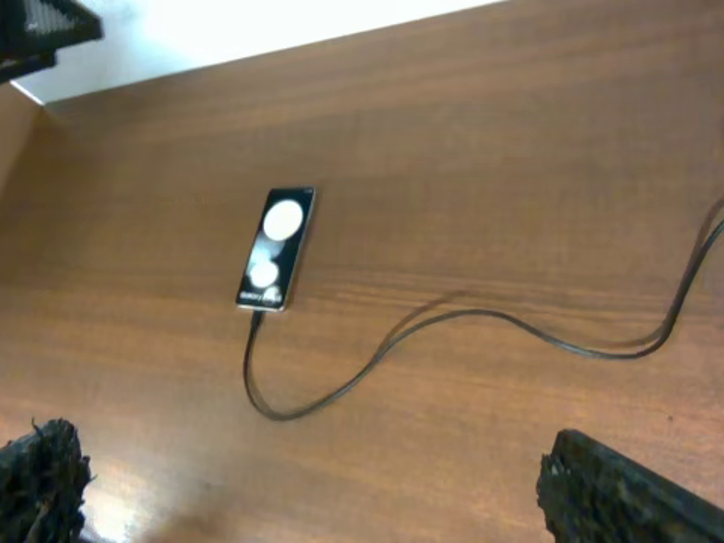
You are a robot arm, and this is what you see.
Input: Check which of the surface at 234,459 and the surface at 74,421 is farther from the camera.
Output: The surface at 74,421 is more distant.
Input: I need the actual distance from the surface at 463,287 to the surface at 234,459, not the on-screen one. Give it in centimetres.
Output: Estimated: 30.1 cm.
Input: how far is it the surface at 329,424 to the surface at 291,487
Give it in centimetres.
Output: I get 7.2 cm.
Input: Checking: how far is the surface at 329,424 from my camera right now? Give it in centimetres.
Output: Close to 49.2 cm.
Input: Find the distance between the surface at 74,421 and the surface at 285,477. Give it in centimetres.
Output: Around 33.2 cm.
